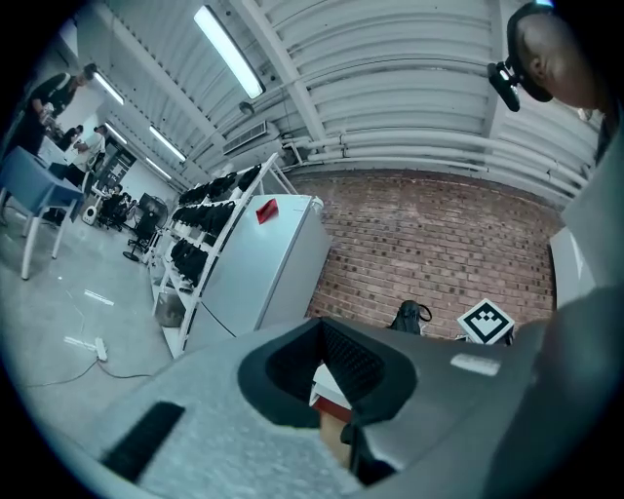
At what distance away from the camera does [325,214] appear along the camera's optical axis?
1.577m

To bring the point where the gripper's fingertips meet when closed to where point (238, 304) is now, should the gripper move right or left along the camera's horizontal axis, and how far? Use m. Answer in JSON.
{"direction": "left", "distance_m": 0.423}

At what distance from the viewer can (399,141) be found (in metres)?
1.207

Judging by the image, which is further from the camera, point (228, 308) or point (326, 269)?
point (326, 269)

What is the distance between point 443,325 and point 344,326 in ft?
3.839

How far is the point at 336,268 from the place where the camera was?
49.26 inches

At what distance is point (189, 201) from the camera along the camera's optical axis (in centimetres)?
203.4

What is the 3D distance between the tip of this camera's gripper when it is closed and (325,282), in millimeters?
1160

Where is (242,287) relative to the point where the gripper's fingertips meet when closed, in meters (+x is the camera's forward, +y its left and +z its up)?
(0.622, 0.413, -0.178)

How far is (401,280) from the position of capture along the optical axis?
0.996 meters

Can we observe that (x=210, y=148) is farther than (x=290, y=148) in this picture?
Yes

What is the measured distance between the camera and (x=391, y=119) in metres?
1.263

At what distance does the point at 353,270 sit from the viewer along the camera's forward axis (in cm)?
118.4

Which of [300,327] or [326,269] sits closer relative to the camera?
[300,327]

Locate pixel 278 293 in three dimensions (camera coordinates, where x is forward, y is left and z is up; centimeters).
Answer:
(74.5, 20.4, -26.3)

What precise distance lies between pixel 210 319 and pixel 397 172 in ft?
7.005

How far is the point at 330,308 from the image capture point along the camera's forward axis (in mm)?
1118

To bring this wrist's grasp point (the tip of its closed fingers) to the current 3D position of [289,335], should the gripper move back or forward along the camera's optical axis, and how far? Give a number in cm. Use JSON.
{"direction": "back", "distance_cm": 2.9}

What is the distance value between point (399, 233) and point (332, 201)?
803 mm

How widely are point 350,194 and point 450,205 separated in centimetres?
102.2

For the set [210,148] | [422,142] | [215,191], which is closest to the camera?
[422,142]

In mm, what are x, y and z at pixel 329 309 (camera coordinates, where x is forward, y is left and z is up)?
(1117, -99, -522)

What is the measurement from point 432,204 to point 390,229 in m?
0.498

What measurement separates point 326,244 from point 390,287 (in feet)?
1.985

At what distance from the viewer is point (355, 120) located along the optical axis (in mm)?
1448

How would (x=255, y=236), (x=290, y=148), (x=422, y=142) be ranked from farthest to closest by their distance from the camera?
(x=290, y=148) > (x=422, y=142) > (x=255, y=236)

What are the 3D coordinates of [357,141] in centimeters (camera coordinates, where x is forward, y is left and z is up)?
(133.5, -42.7, 108.6)
